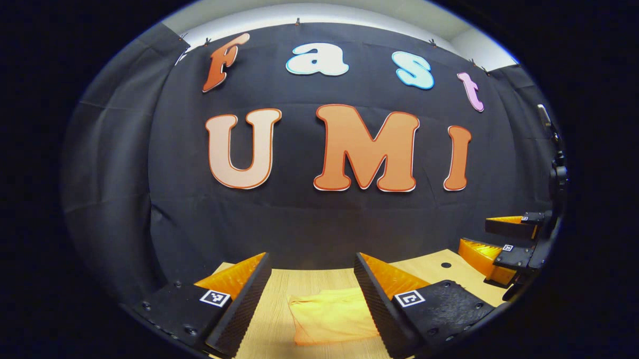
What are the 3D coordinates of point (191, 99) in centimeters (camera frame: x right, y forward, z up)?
(-55.5, 50.8, 41.0)

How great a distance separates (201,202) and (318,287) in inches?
23.24

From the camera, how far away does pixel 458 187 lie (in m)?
0.572

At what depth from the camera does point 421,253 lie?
0.652m

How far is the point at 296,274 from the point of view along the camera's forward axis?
588mm

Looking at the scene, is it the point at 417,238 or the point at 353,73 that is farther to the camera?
the point at 417,238

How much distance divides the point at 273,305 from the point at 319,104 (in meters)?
0.794

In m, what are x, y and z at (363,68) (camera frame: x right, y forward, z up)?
(0.187, 0.546, 0.526)

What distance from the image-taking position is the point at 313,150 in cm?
56.6

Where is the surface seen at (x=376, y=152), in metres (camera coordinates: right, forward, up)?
(0.199, 0.569, 0.109)

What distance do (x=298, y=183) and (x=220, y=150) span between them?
332mm

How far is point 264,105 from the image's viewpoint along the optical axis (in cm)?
54.6

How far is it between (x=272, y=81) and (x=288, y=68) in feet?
0.297

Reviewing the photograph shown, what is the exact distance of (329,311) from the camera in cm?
36.4

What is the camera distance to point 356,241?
61.6 centimetres

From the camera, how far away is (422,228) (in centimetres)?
62.3

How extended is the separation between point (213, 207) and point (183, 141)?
0.335m

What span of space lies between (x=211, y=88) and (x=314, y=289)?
1012 mm

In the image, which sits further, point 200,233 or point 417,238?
point 417,238

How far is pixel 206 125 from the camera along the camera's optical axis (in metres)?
0.543
